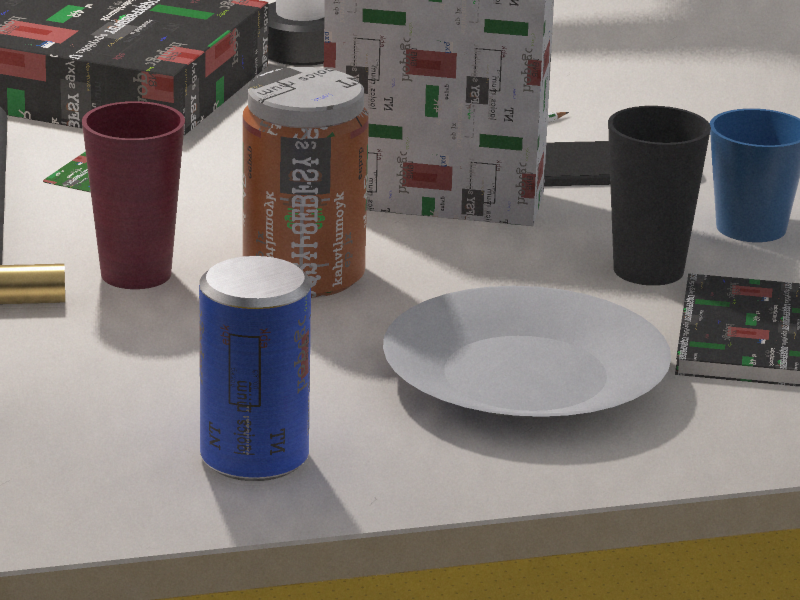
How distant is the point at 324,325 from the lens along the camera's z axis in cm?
182.3

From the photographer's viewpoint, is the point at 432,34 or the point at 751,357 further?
the point at 432,34

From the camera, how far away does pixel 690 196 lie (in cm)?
186.7

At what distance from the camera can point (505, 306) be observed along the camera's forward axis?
1823 mm

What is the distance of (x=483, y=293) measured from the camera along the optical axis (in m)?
1.828

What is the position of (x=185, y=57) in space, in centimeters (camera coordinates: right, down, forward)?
(-16.6, -18.8, 210.7)

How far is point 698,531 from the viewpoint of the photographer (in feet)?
5.372

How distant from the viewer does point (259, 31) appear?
2.220 meters

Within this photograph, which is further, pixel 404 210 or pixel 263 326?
pixel 404 210

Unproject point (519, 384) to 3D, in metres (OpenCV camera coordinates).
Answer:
(0.077, 0.054, 1.745)

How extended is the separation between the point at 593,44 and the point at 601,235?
0.393 metres

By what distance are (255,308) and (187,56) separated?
1.874 ft

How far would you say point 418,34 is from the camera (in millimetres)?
1928

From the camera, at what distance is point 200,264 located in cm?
190.4

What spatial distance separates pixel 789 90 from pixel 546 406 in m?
0.613

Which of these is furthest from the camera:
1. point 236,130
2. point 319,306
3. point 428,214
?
point 236,130

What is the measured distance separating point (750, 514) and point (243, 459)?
0.307 metres

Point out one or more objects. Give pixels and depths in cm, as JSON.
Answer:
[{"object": "plate", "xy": [527, 351], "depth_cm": 178.8}, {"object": "cup", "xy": [654, 189], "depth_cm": 185.3}]
